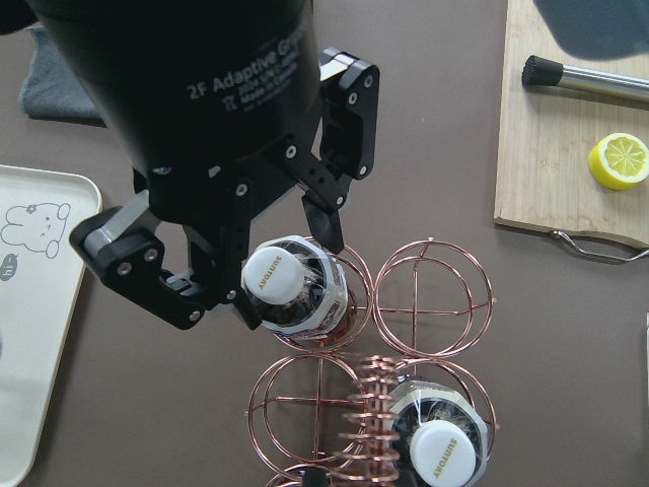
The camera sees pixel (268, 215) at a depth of 500 millimetres.
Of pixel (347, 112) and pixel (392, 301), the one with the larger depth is pixel (392, 301).
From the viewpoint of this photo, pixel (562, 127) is 534 millimetres away.
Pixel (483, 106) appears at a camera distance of 550 millimetres.
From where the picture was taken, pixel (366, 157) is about 223 millimetres away.
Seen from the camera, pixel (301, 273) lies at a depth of 295 millimetres.
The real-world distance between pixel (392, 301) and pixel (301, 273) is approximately 207 millimetres.
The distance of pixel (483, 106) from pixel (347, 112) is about 399 millimetres.
